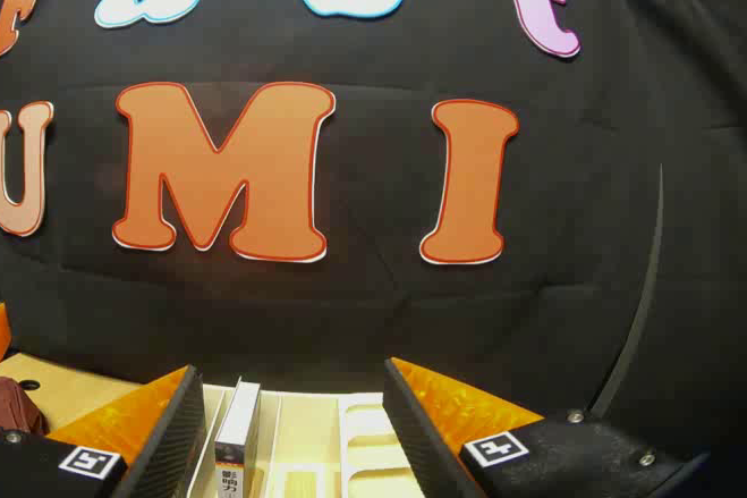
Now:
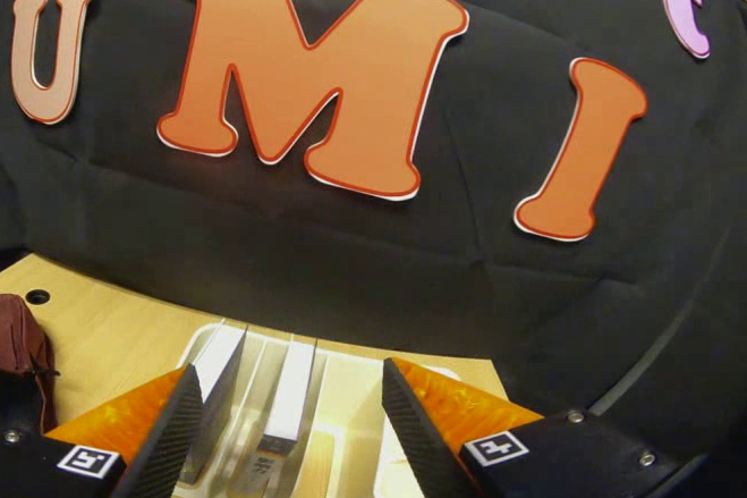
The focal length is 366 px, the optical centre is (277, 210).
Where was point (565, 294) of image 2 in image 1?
[506, 310]
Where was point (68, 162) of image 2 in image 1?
[43, 269]
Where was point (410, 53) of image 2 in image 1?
[294, 140]
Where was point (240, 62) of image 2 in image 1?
[168, 171]
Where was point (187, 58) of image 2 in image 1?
[127, 171]
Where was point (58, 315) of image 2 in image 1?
[49, 399]
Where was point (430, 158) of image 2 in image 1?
[329, 221]
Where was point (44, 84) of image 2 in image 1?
[16, 201]
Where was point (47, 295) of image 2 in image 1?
[37, 384]
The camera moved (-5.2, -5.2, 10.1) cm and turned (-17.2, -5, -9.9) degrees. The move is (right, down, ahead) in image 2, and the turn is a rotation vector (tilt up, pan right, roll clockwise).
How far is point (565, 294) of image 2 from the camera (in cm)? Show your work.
In image 1: (506, 310)
Lens distortion: too large to triangulate
Depth by eye ≈ 47.9 cm
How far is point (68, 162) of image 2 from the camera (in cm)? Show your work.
In image 1: (43, 269)
Lens distortion: too large to triangulate
Depth by eye ≈ 57.1 cm
